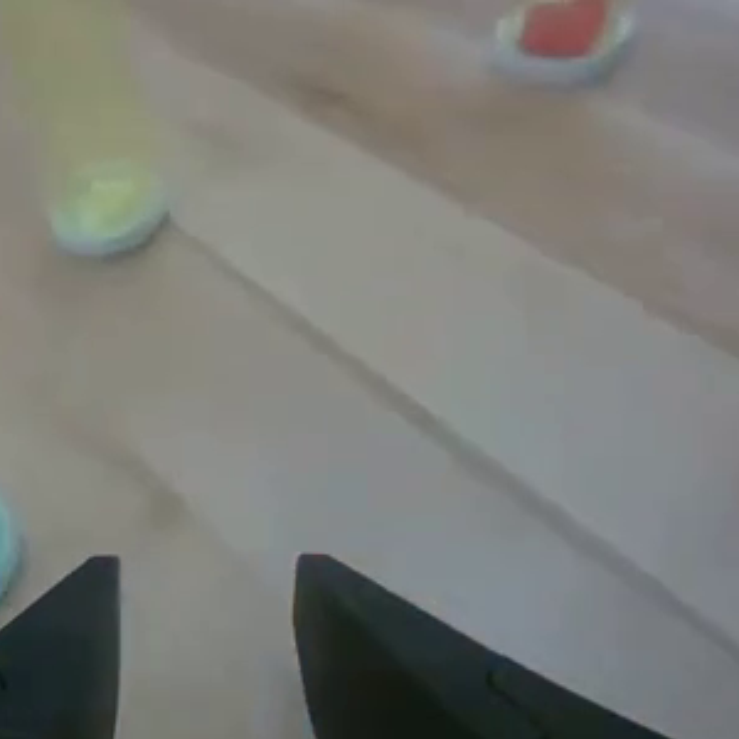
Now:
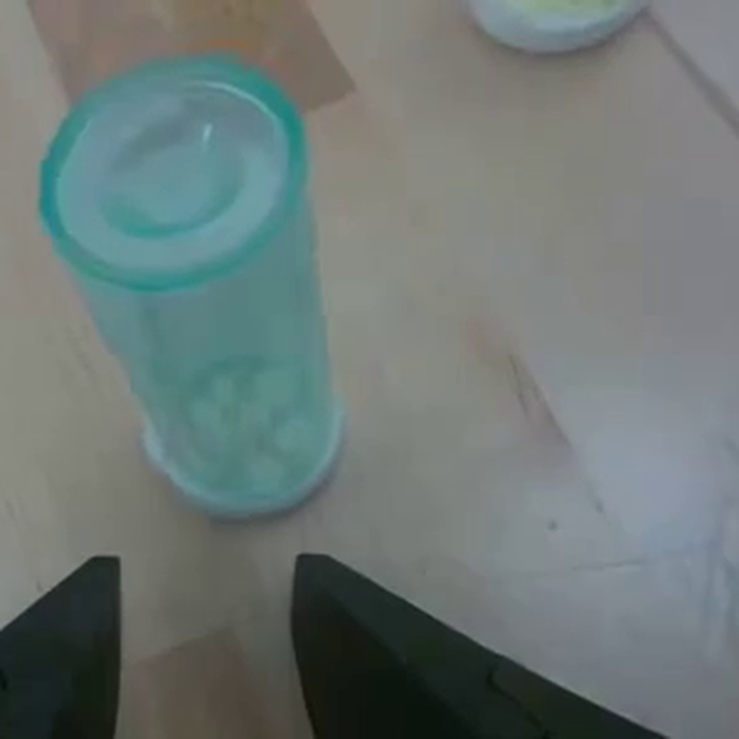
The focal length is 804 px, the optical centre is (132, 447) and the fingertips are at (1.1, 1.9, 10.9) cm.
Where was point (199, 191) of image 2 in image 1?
out of view
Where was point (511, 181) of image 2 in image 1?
[108, 340]
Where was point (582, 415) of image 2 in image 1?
[194, 485]
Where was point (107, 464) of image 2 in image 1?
out of view
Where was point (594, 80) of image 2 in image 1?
[147, 265]
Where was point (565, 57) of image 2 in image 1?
[124, 256]
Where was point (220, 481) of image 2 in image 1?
out of view
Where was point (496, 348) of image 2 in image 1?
[120, 453]
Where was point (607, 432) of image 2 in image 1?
[220, 494]
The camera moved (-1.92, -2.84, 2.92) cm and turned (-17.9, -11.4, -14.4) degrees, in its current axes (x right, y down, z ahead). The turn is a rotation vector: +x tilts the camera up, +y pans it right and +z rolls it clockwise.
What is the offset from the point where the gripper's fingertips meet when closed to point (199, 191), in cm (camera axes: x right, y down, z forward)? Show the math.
In image 1: out of view, so can't triangulate
Estimated depth ≈ 6.3 cm
Right of the camera = (x − centre x) × depth ÷ focal length = (199 − 132) × 6.3 ÷ 804 = 0.5 cm
Down from the camera = (y − centre y) × depth ÷ focal length = (191 − 447) × 6.3 ÷ 804 = -2.0 cm
From the fingertips = (right, down, depth) − fingertips = (0.5, -2.0, 6.3) − (1.1, 1.9, 10.9) = (-0.6, -3.9, -4.6) cm
Between the fingers? no
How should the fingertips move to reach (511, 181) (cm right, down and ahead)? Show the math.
In image 1: (108, 340)
Lens distortion: small
With the camera's turn undone = (108, 340) rotated by (17.9, 11.4, 14.4) degrees = (340, 80)
Disparity in x = 340 − 511 = -171 px
Pixels from centre = 340 − 132 = 208 px
Depth = (focal length × move right − pixels from centre × move ahead) ÷ disparity = (804 × (-1.92) − 208 × 2.92) ÷ (-171) = (-1543.68 − 607.36) ÷ (-171) = -2151.04 ÷ (-171) = 12.6 cm
Right of the camera = (x − centre x) × depth ÷ focal length = (511 − 132) × 12.6 ÷ 804 = 5.9 cm
Down from the camera = (y − centre y) × depth ÷ focal length = (181 − 447) × 12.6 ÷ 804 = -4.2 cm
From the fingertips = (right, down, depth) − fingertips = (5.9, -4.2, 12.6) − (1.1, 1.9, 10.9) = (4.8, -6.1, 1.7) cm
Between the fingers? no
